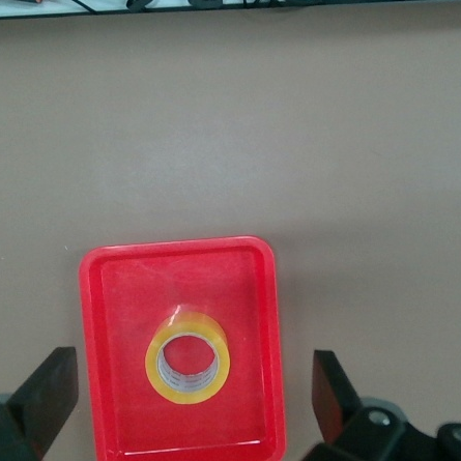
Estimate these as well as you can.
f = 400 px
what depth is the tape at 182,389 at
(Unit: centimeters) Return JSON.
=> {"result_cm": 53.4}
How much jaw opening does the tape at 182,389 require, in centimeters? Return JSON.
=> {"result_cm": 11.1}
